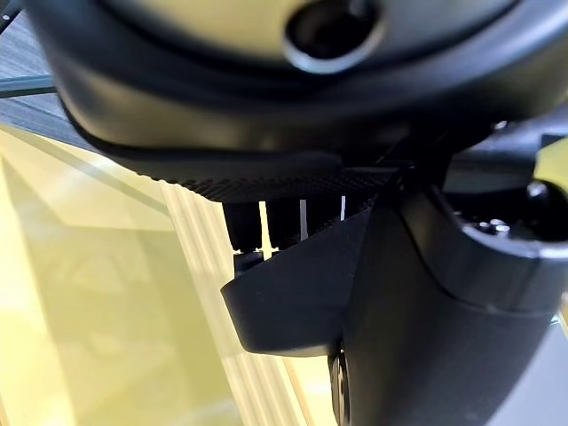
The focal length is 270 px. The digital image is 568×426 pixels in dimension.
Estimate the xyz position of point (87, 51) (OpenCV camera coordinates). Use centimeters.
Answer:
(-3.6, -3.0, 4.6)

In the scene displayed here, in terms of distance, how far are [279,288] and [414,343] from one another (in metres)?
0.056

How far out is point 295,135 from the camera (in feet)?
0.199

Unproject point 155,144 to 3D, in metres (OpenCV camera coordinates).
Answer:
(-0.033, -0.019, 0.063)

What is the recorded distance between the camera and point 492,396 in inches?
2.57

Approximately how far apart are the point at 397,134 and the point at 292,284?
7.0cm

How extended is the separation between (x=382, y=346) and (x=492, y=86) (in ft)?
0.225

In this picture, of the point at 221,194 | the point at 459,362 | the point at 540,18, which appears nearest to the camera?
the point at 540,18

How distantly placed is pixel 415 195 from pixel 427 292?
24 mm

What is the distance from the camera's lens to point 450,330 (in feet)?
0.210

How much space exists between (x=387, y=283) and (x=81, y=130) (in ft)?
0.284

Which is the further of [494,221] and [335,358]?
[335,358]

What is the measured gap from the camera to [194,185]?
0.079m

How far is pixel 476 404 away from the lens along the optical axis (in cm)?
6.7

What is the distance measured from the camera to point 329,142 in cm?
6.3

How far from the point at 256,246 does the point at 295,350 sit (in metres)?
0.054

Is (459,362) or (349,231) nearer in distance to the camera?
(459,362)

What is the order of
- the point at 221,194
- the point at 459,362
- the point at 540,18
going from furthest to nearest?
the point at 221,194 > the point at 459,362 > the point at 540,18

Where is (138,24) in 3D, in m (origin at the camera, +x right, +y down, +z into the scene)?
(-0.026, -0.033, 0.043)

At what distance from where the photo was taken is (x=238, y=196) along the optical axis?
0.093m

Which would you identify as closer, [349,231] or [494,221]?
[494,221]

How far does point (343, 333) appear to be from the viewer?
10.0cm

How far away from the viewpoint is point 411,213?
66 mm
